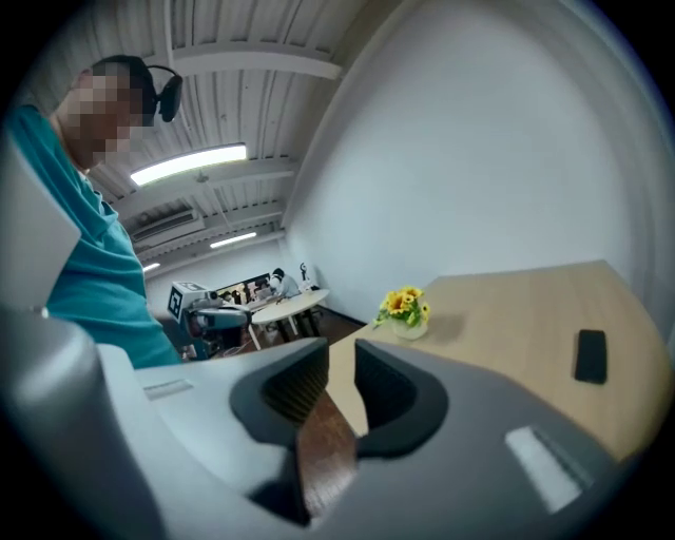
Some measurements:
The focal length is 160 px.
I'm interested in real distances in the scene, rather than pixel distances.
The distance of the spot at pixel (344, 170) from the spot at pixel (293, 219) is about 231 cm.
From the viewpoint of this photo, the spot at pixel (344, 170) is 153 cm away.
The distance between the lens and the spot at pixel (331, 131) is 146 cm.
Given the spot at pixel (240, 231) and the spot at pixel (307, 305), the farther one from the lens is the spot at pixel (240, 231).
